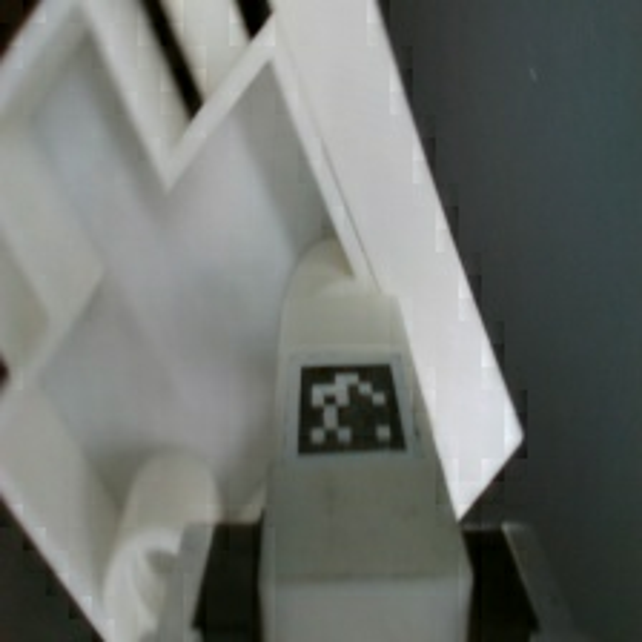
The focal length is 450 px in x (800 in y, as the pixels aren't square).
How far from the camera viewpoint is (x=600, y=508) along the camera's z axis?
0.184m

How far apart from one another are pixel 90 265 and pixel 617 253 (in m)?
0.180

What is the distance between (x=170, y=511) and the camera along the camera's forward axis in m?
0.149

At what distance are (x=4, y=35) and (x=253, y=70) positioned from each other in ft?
0.249

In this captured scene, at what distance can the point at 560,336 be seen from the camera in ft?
0.547

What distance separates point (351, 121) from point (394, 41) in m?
0.035

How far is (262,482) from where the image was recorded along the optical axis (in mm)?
166

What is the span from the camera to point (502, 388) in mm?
135

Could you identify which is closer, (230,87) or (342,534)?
(342,534)

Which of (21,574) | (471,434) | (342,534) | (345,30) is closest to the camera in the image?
(342,534)

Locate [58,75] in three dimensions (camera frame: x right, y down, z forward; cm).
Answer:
(-7.8, -3.9, 13.2)

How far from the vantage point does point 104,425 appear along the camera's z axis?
0.507ft

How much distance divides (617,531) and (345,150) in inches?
6.07

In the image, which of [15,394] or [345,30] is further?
[15,394]

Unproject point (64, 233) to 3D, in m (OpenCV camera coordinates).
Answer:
(-0.079, -0.014, 0.138)

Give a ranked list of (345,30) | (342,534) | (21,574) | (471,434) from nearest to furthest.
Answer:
(342,534)
(345,30)
(471,434)
(21,574)

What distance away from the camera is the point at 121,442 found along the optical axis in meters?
0.156

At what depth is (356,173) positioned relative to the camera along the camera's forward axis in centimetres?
11.8

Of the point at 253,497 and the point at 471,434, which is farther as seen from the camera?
the point at 253,497

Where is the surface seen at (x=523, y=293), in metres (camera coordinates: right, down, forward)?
(0.070, -0.004, 0.162)

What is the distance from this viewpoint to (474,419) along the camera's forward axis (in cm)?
13.5

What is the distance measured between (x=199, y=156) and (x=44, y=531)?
0.258 ft
